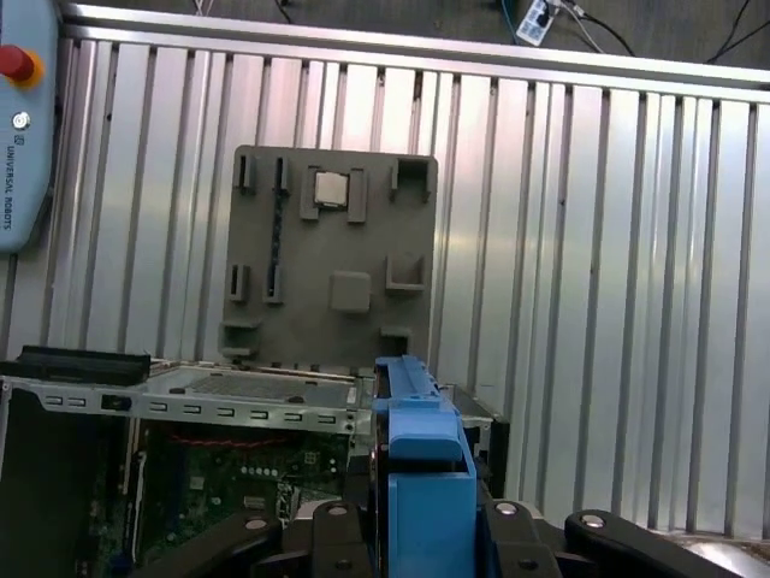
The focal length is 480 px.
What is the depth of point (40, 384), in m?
0.309
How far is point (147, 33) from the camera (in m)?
0.497
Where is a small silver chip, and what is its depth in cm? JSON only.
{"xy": [330, 183], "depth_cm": 47.6}
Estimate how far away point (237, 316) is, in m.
0.470
